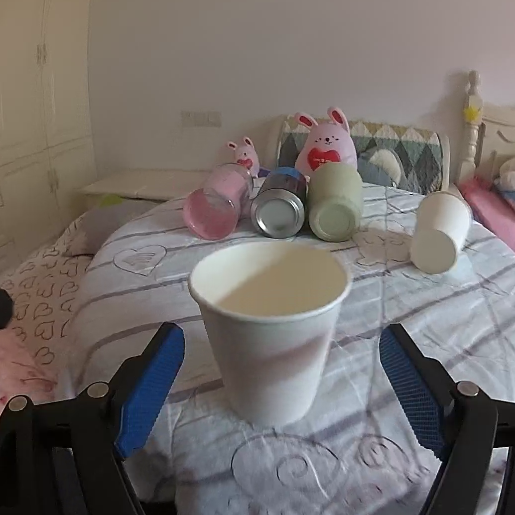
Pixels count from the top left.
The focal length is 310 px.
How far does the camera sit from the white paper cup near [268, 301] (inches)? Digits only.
6.2
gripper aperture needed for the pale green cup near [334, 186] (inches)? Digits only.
2.5
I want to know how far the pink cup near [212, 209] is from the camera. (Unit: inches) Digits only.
13.5
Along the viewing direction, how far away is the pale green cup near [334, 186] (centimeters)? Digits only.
35.2
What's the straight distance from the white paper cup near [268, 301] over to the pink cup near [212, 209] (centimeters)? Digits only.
21.0
